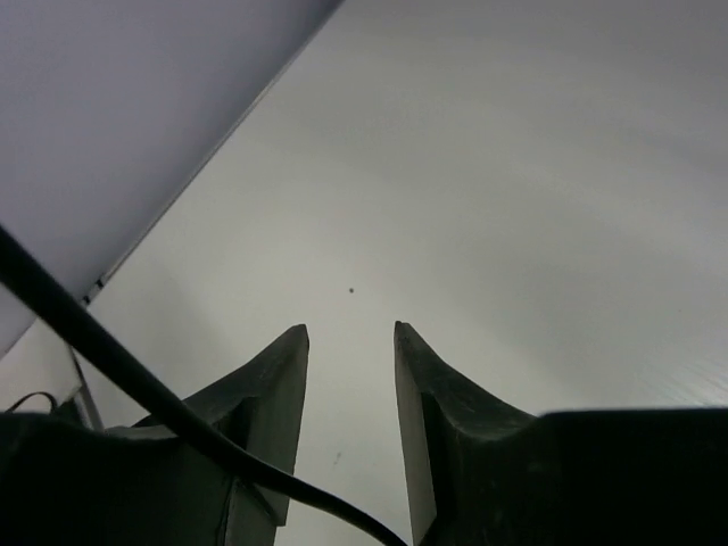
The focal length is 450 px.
[request] Please tell me whether the point at (10, 336) or the point at (303, 526) is farther from the camera.
(A) the point at (10, 336) (B) the point at (303, 526)
[reply] (A) the point at (10, 336)
[request] In terms of depth, which comes first from the camera: the point at (637, 213) or the point at (432, 145)?
(A) the point at (637, 213) (B) the point at (432, 145)
[reply] (A) the point at (637, 213)
[request] Camera-wise, the point at (702, 168) or the point at (195, 181), which is closer?
(A) the point at (195, 181) (B) the point at (702, 168)
[reply] (B) the point at (702, 168)
[request] Tell me the distance between the camera and the point at (474, 294).
(A) 35.5 cm (B) 17.4 cm (C) 8.5 cm (D) 4.2 cm
[reply] (A) 35.5 cm
